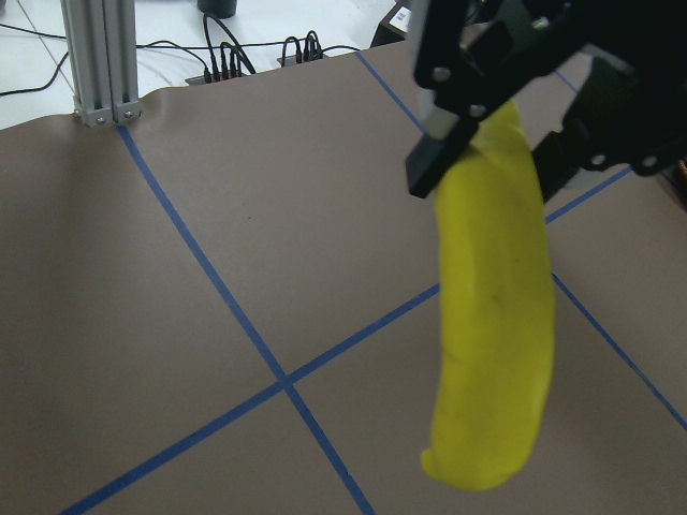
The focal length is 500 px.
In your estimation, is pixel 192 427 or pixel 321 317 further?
pixel 321 317

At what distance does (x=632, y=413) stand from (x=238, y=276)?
1.609 feet

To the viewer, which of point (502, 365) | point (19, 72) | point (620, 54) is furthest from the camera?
point (19, 72)

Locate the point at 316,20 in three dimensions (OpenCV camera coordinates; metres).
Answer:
(-0.055, -0.480, 1.001)

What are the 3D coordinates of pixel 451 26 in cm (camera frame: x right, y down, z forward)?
(3.2, -7.0, 14.9)

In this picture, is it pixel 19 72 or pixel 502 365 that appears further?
pixel 19 72

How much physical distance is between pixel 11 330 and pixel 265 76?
18.17 inches

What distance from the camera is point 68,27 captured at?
1.578 feet

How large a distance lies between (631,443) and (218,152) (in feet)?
1.957

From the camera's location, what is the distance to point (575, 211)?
0.759 metres

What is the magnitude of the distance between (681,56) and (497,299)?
0.317 feet

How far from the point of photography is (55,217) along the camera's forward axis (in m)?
0.509

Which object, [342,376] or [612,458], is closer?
[342,376]

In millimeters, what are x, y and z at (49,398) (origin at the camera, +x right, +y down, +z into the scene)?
(-250, 118, 422)

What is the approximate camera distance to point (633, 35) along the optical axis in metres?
0.149

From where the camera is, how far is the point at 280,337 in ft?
1.681

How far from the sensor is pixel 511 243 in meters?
0.187

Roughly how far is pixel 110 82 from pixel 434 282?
1.421 ft

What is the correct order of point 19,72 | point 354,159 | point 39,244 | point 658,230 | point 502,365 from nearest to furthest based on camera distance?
point 502,365
point 39,244
point 354,159
point 19,72
point 658,230

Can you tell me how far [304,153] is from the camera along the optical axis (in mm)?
656

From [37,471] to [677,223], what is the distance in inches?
36.71

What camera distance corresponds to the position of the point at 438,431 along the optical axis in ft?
0.643

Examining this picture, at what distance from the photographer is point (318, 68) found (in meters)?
0.757
